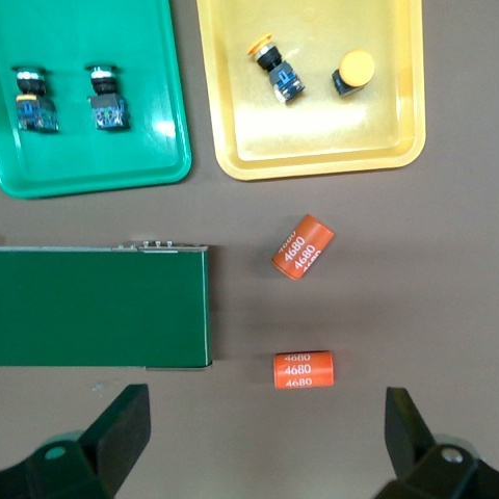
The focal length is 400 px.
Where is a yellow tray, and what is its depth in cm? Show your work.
Location: (315, 146)
Edges: (208, 91), (424, 84)
Size in the image = √((424 - 208)² + (91 - 84)²) = 216 px
Physical size ≈ 26.4 cm
Distance = focal length · physical size / size in the image = 400 · 26.4 / 216 = 48.9 cm
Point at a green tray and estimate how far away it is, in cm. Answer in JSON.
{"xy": [87, 172], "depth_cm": 53.1}
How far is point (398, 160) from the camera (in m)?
0.506
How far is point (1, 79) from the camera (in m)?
0.511
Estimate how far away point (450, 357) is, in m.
0.580
